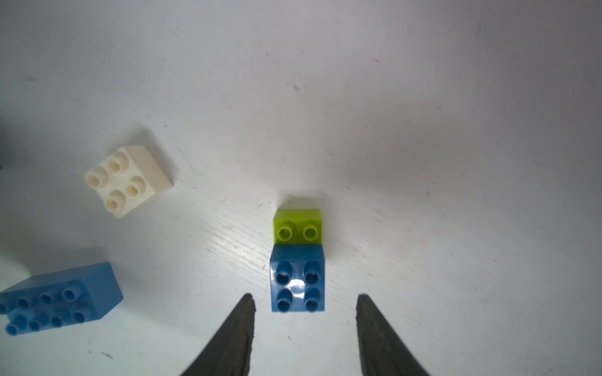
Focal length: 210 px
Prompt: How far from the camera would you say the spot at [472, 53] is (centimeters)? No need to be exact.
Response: 14 cm

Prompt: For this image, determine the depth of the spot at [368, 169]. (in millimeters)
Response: 150 mm

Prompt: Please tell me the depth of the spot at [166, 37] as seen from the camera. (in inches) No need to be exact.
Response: 5 in

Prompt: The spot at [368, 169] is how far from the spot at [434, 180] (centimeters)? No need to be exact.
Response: 5 cm

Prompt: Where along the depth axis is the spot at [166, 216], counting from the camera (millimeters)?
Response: 152 mm

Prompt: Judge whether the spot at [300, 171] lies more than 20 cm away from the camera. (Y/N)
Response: N

